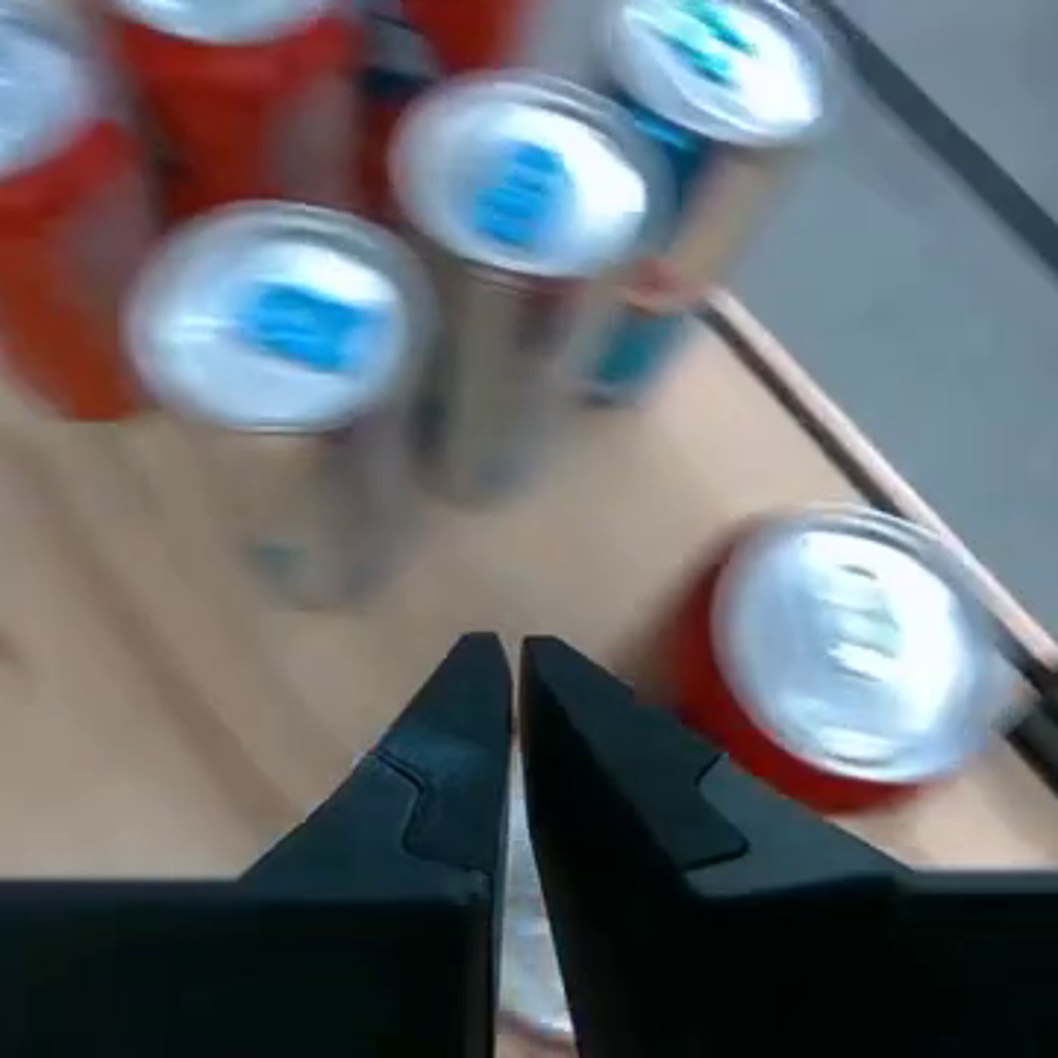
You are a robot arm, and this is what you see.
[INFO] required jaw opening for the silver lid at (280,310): 60 millimetres
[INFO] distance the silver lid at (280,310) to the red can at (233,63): 83 millimetres
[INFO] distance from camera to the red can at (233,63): 232 millimetres
